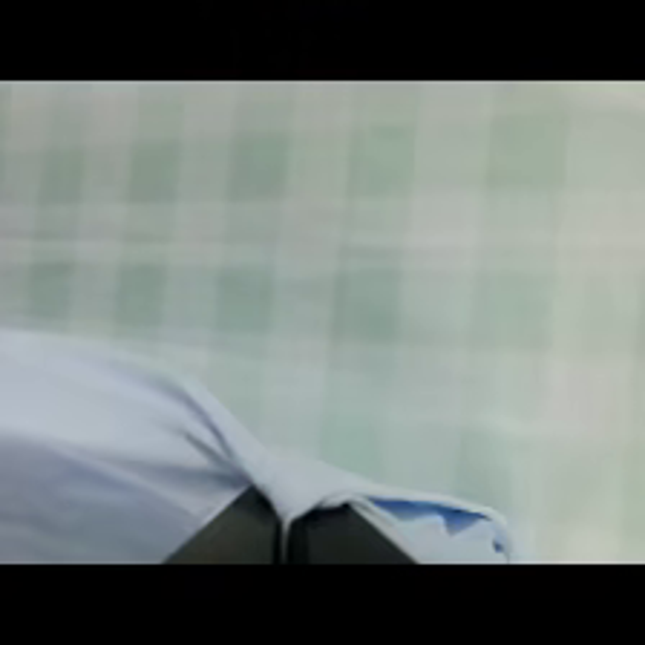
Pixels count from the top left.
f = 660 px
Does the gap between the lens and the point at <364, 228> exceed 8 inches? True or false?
true
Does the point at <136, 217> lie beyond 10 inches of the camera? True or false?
true
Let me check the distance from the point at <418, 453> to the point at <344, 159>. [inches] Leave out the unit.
6.9
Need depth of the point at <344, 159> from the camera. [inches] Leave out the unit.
15.3
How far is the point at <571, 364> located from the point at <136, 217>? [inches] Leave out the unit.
11.3
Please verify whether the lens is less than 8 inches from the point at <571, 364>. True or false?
false
